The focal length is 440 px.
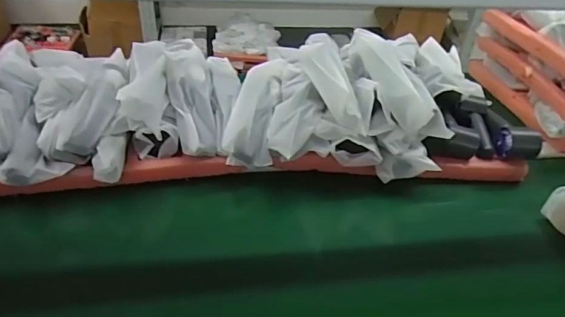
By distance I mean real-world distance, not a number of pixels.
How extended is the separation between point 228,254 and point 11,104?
16.94 inches

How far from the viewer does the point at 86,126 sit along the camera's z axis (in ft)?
2.105

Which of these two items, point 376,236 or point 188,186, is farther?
point 376,236

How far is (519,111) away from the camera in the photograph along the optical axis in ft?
3.023

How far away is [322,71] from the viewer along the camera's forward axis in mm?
669

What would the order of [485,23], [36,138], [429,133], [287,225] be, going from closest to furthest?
[36,138] → [429,133] → [287,225] → [485,23]

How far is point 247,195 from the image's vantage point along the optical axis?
76.5 centimetres

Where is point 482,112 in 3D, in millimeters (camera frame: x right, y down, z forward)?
(367, -84, 800)

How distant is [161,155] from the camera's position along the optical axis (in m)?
0.688

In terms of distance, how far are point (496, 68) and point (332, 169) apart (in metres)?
0.541

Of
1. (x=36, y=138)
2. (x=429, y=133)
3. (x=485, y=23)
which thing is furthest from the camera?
(x=485, y=23)

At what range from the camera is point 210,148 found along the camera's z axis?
68.5cm

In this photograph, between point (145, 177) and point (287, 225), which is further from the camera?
point (287, 225)

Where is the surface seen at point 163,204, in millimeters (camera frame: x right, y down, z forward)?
(-202, 78, 742)

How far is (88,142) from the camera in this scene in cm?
64.7

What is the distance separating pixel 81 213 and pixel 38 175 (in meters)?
0.094

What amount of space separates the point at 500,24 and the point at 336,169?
0.530 m

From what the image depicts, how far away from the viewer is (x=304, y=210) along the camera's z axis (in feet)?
2.590

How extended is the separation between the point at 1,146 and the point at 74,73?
5.91 inches

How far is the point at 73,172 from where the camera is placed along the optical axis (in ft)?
2.132

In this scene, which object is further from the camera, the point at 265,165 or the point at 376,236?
the point at 376,236

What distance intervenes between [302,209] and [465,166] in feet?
0.938

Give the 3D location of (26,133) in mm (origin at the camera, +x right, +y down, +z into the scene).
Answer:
(-372, -36, 635)
